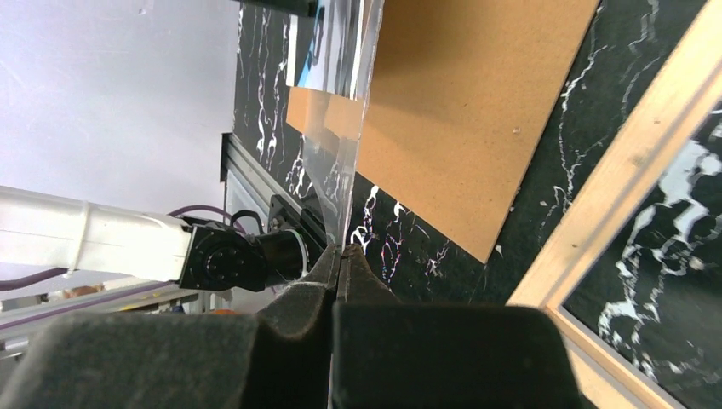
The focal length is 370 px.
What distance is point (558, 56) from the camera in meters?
0.19

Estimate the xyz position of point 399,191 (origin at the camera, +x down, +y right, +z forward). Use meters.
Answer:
(-0.014, 0.031, 0.304)

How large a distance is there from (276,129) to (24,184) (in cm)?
37.0

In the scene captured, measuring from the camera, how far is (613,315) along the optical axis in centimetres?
18.9

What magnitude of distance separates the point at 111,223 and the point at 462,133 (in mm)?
298

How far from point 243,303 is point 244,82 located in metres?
0.34

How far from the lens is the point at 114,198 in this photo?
0.59m

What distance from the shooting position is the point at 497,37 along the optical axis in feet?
0.71

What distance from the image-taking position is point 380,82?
30.6 cm

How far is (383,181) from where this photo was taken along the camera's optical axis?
320 millimetres

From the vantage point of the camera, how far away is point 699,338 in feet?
0.54

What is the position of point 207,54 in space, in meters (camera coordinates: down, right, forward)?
(-0.237, -0.238, 0.566)

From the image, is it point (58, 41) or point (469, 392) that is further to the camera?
point (58, 41)

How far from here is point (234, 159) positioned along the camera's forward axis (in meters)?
0.64

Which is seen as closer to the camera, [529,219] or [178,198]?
[529,219]

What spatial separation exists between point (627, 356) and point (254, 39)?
0.53m

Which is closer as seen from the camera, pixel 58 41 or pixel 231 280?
pixel 231 280

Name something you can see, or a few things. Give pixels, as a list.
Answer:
- clear sheet [358,128]
